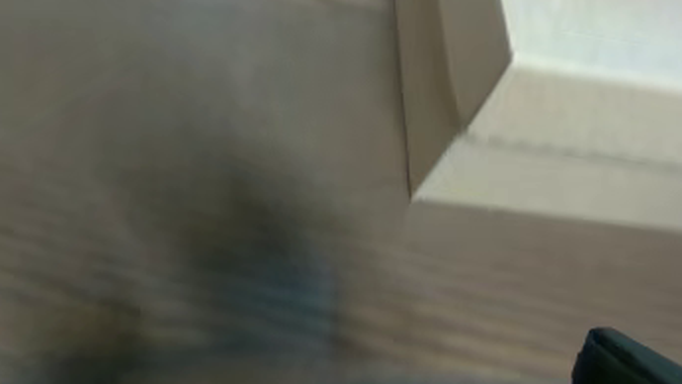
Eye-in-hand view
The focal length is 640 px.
viewer distance to the container at (661, 34): 0.232 meters
distance from camera to pixel (151, 167): 0.269 meters
pixel (524, 26) depth from viewpoint: 0.216 meters
